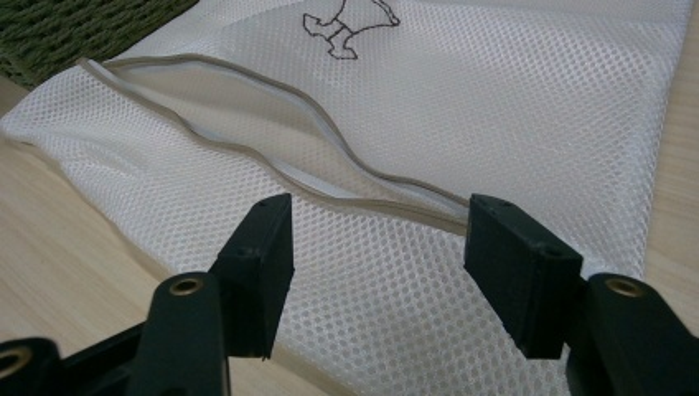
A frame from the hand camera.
Which sits further from the lens, the surface at (365, 136) or the surface at (28, 355)? The surface at (365, 136), it's more distant.
By how much does the camera's distance to the surface at (312, 149) exceed its distance to the surface at (173, 340)? The surface at (312, 149) is farther by 14.9 centimetres.
depth from camera for the surface at (442, 75) 22.9 centimetres.
Checking: how far is the surface at (78, 286) from the surface at (28, 355)? I'd say 14.7 centimetres.
I'd like the distance from the camera to the surface at (78, 286). 17.5 centimetres from the camera.
Would you say the surface at (61, 33) lies more than 20 centimetres from where the camera is? Answer yes or no. yes
